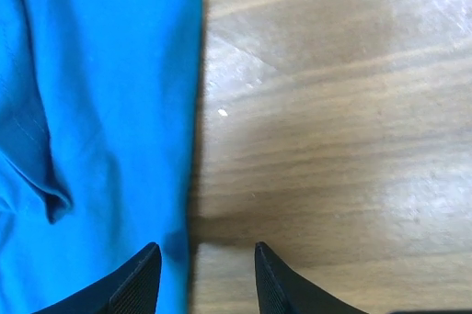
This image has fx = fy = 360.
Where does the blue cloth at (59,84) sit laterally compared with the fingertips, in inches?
Left 2.2in

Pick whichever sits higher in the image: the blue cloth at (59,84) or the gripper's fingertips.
The blue cloth at (59,84)

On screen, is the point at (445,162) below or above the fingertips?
Above

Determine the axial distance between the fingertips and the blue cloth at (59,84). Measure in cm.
4.2cm

